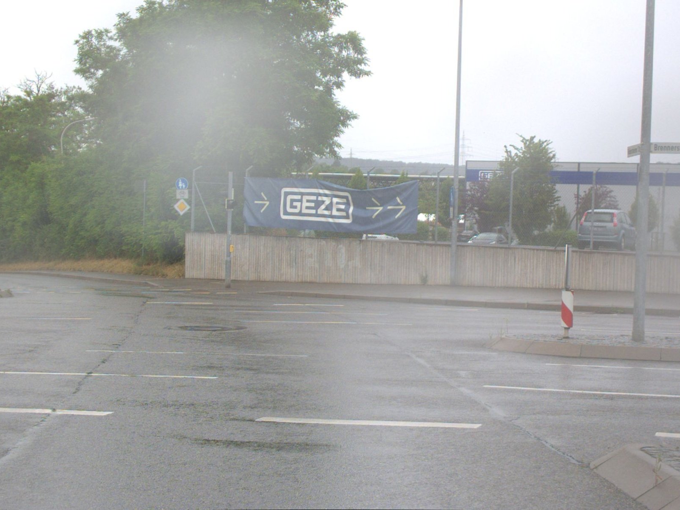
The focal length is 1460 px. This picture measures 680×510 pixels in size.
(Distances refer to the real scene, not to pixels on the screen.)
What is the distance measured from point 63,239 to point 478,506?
229 ft

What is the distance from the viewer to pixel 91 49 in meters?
58.1

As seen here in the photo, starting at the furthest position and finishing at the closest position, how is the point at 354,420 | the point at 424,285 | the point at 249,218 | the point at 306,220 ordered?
the point at 249,218 > the point at 306,220 > the point at 424,285 > the point at 354,420

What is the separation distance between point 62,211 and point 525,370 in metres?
65.2

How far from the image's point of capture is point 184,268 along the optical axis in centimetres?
5056

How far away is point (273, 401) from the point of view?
13.2 meters

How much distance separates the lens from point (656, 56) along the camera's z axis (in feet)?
65.0

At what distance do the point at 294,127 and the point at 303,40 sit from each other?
306 centimetres

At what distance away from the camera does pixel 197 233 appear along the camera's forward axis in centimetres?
4914

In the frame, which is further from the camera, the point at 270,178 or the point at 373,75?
the point at 373,75

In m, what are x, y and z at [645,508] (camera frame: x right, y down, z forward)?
(1.69, 1.39, 8.06)

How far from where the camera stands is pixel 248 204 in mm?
49003

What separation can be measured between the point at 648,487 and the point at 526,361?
9395mm

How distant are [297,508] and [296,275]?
3620 cm

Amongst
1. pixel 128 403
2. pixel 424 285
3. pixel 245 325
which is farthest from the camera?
pixel 424 285

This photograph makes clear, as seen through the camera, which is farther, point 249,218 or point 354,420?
point 249,218

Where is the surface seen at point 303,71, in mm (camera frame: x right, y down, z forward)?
(-1190, -5973, 47713)

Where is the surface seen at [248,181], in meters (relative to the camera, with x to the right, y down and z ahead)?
(-3.03, -2.42, 48.41)

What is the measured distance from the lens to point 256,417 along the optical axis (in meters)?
12.2

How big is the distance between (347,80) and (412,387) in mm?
37840

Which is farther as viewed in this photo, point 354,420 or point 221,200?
point 221,200

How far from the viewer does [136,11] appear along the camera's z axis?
188 ft

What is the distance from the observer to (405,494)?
8498mm
